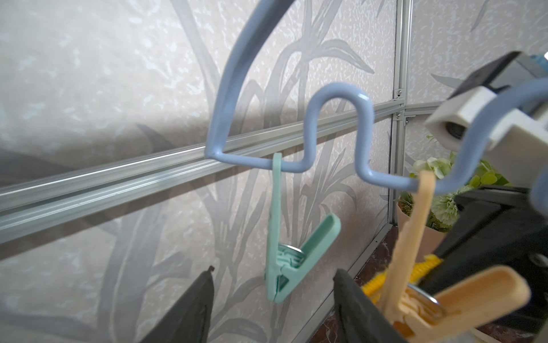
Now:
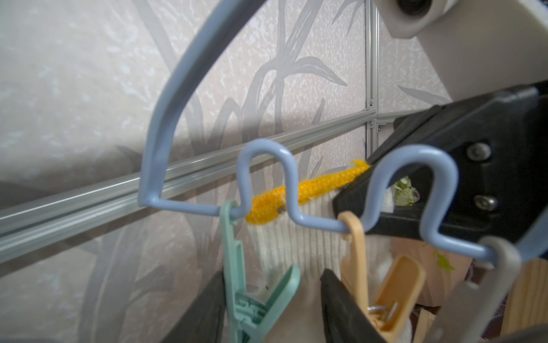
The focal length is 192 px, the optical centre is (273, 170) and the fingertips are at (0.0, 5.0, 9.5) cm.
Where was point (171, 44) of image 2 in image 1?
[194, 18]
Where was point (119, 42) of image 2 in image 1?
[141, 12]
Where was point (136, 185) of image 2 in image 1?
[156, 164]
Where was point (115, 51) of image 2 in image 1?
[137, 22]
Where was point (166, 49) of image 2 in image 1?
[188, 23]
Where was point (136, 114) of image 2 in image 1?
[157, 92]
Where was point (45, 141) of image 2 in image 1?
[66, 115]
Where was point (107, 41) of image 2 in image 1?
[129, 11]
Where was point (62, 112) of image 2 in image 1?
[83, 85]
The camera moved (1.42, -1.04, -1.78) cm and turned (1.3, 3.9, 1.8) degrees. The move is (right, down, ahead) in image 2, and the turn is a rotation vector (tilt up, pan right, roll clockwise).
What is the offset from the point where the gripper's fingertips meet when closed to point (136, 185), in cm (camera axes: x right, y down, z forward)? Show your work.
Match in image 1: (156, 164)
Lens distortion: small, but non-square pixels can throw off triangulation
Depth by eye ≈ 18.2 cm
Right of the camera = (x - centre x) * depth / focal length = (136 - 273) * 18.2 / 192 = -13.0 cm
Down from the camera = (y - centre y) * depth / focal length = (185 - 170) * 18.2 / 192 = 1.4 cm
From the fingertips = (right, down, depth) - fingertips = (-13.0, 1.4, 18.2) - (0.0, 5.0, 9.5) = (-13.0, -3.6, 8.7) cm
Would the fingertips close on that exact spot? no
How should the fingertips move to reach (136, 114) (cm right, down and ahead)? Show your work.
Match in image 1: (157, 92)
Lens distortion: small
Without the rotation = (157, 92) rotated by (-1.3, -3.9, -1.8) degrees = (137, 98)
Shift in y = 98 - 114 = -16 px
Pixels from centre = 98 - 170 = -72 px
Depth = (focal length * move down - pixels from centre * move ahead) / shift = (192 * (-1.04) - (-72) * (-1.78)) / (-16) = (-199.68 - 128.16) / (-16) = -327.84 / (-16) = 20.5 cm
Right of the camera ≈ -14.6 cm
Down from the camera ≈ -5.6 cm
From the fingertips = (right, down, depth) - fingertips = (-14.6, -5.6, 20.5) - (0.0, 5.0, 9.5) = (-14.6, -10.6, 11.0) cm
Would the fingertips close on that exact spot? no
